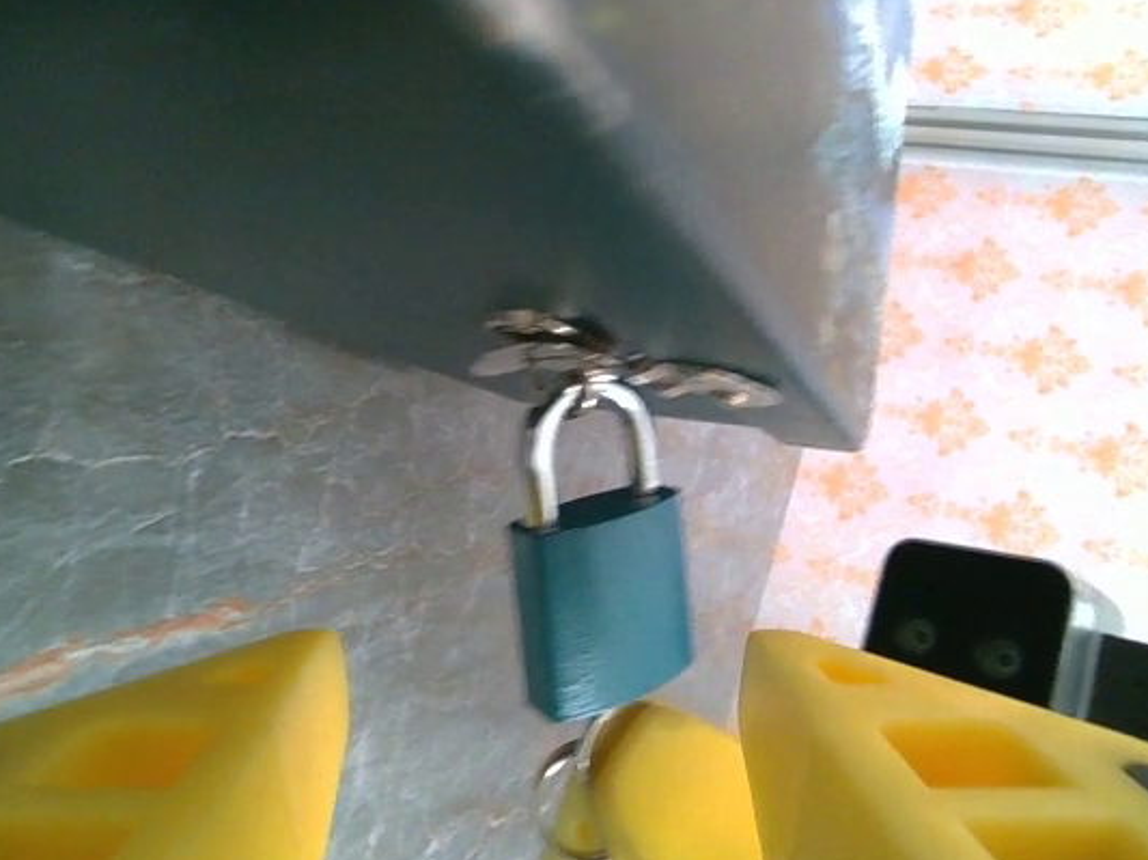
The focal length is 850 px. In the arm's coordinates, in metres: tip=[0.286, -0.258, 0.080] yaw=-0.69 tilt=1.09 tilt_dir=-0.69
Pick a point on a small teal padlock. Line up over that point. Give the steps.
Small teal padlock: pixel (597, 559)
Going straight down, the gripper lands at: (125, 507)
Error right in the image ≈ 0.015 m
Error up in the image ≈ 0.005 m (measured parallel to the ground, though from here the point appears below the landing spot)
Image right, in the arm's axes = (cos(yaw), sin(yaw)) = (cos(-0.69), sin(-0.69)) = (0.771, -0.637)
Image up, in the arm's axes = (-sin(yaw), cos(yaw)) = (0.637, 0.771)
Move = error right × image right + error up × image up = 0.015 × (0.771, -0.637) + 0.005 × (0.637, 0.771) = (0.015, -0.006) m
Target = tip + move = (0.286, -0.258) + (0.015, -0.006) = (0.301, -0.264) m
Length of the move = √(0.015² + (-0.006)²) = 0.016 m
Lined up to begin with (within 0.02 m)? 0.016 < 0.02, so yes
